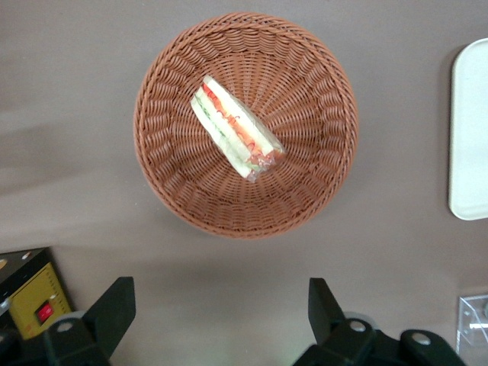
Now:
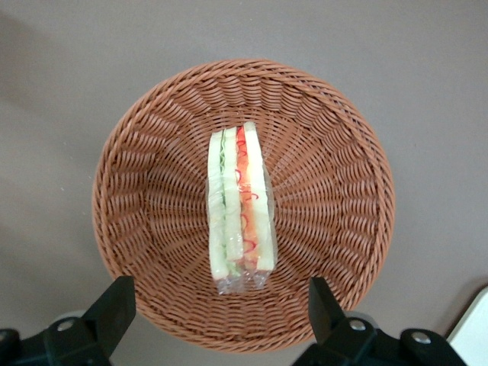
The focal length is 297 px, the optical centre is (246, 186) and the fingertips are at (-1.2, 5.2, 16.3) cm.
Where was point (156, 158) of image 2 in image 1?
[171, 143]
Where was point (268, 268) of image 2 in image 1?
[270, 150]
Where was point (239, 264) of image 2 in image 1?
[252, 159]
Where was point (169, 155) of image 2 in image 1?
[177, 135]
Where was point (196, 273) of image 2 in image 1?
[248, 195]
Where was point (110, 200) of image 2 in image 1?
[164, 186]
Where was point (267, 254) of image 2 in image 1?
[264, 143]
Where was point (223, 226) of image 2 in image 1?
[230, 147]
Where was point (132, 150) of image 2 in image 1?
[154, 148]
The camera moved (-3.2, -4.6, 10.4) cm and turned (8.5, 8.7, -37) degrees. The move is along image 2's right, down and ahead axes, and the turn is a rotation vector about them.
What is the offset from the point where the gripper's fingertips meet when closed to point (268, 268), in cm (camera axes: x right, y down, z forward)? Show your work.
Match in image 1: (270, 150)
Lens distortion: small
With the camera's turn undone = (270, 150) rotated by (-8.5, -8.7, 37) degrees = (231, 199)
Shift in y = 199 - 268 = -69 px
Pixels from centre = 199 - 186 = 13 px
Depth = (focal length × move down - pixels from centre × move ahead) / shift = (297 × (-4.6) - 13 × 10.4) / (-69) = (-1366.2 - 135.2) / (-69) = -1501.4 / (-69) = 21.8 cm
Right of the camera = (x - centre x) × depth / focal length = (268 - 246) × 21.8 / 297 = 1.6 cm
Down from the camera = (y - centre y) × depth / focal length = (268 - 186) × 21.8 / 297 = 6.0 cm
From the fingertips = (right, down, depth) - fingertips = (1.6, 6.0, 21.8) - (-1.2, 5.2, 16.3) = (2.8, 0.8, 5.5) cm
If I closed now, would that point be between the fingertips? no
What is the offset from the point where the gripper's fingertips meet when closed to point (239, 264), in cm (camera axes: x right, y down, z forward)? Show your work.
Match in image 1: (252, 159)
Lens distortion: small
With the camera's turn undone = (252, 159) rotated by (-8.5, -8.7, 37) degrees = (211, 195)
Shift in y = 195 - 264 = -69 px
Pixels from centre = 195 - 186 = 9 px
Depth = (focal length × move down - pixels from centre × move ahead) / shift = (297 × (-4.6) - 9 × 10.4) / (-69) = (-1366.2 - 93.6) / (-69) = -1459.8 / (-69) = 21.2 cm
Right of the camera = (x - centre x) × depth / focal length = (239 - 246) × 21.2 / 297 = -0.5 cm
Down from the camera = (y - centre y) × depth / focal length = (264 - 186) × 21.2 / 297 = 5.6 cm
From the fingertips = (right, down, depth) - fingertips = (-0.5, 5.6, 21.2) - (-1.2, 5.2, 16.3) = (0.7, 0.4, 4.9) cm
If I closed now, would that point be between the fingertips? no
